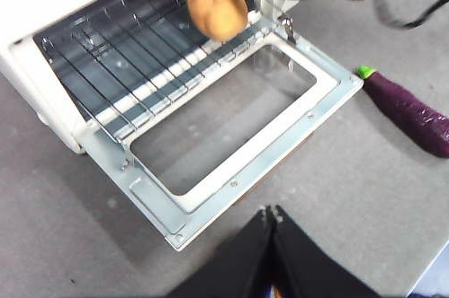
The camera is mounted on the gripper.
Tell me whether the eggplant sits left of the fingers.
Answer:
No
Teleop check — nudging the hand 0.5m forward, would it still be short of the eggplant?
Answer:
No
